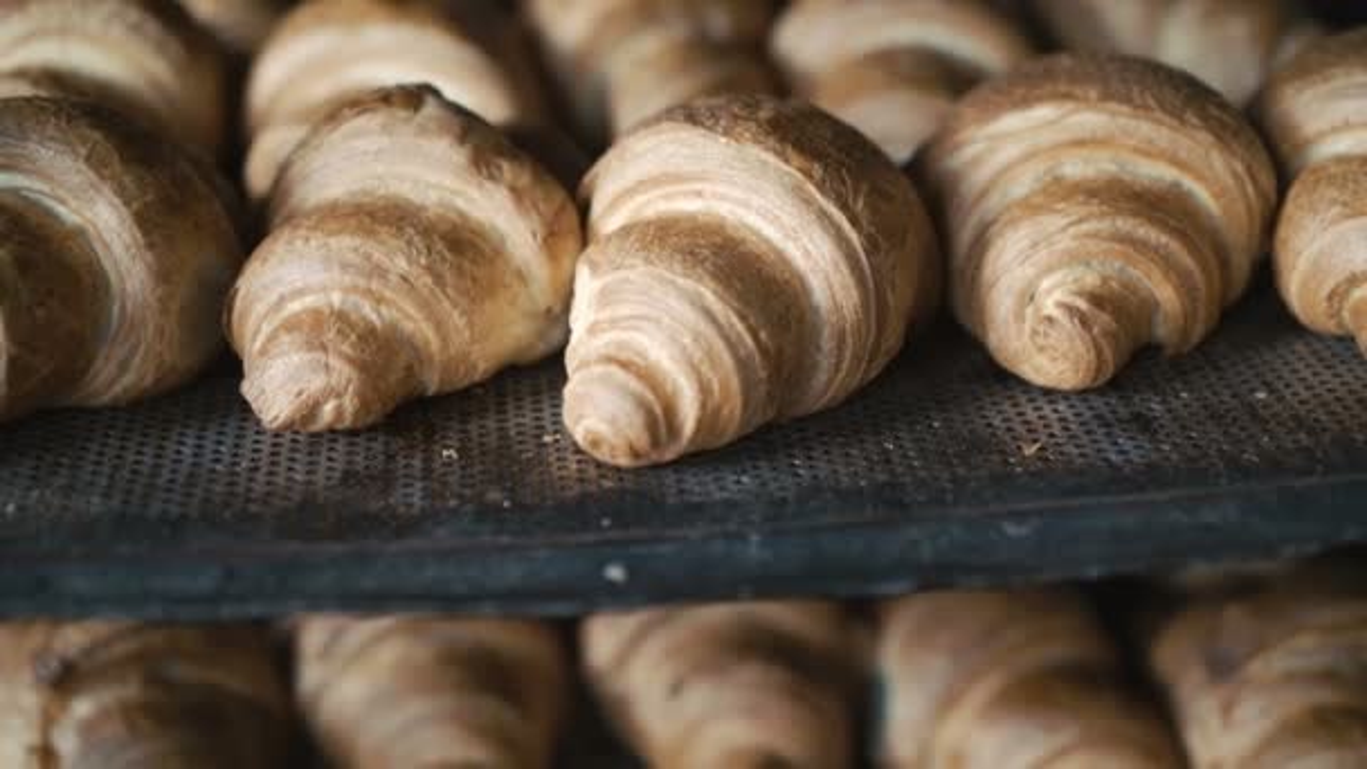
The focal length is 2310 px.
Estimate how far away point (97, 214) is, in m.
0.524
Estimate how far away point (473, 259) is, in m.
0.531
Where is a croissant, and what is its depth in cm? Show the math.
Pixel: (736, 277)
Opposite edges: (569, 426), (875, 151)
Size in pixels = sqrt((875 - 569)^2 + (426 - 151)^2) = 411 px
Physical size ≈ 9.2 cm
Distance = focal length * physical size / size in pixels = 2310 * 9.2 / 411 = 51.7 cm
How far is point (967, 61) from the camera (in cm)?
65.2
